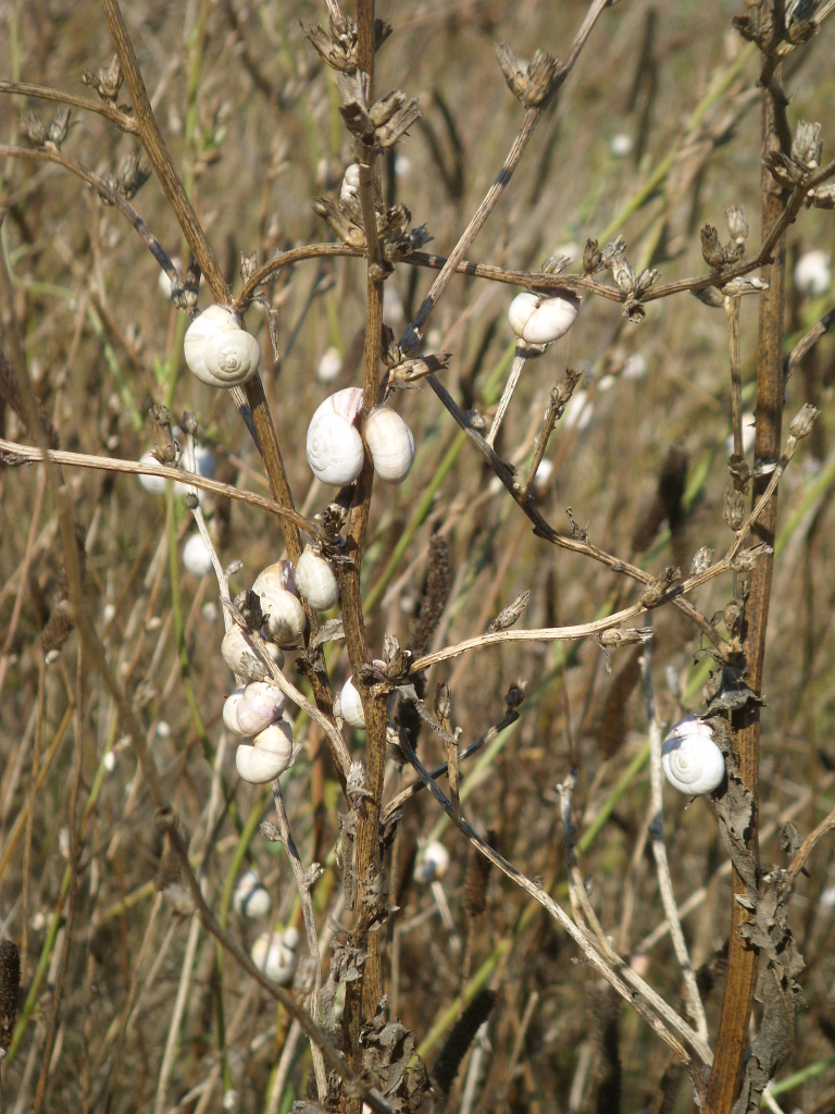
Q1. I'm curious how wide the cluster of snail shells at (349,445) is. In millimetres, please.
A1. 18 millimetres

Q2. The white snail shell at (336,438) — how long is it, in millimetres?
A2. 15 millimetres

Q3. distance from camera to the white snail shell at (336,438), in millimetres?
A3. 219 millimetres

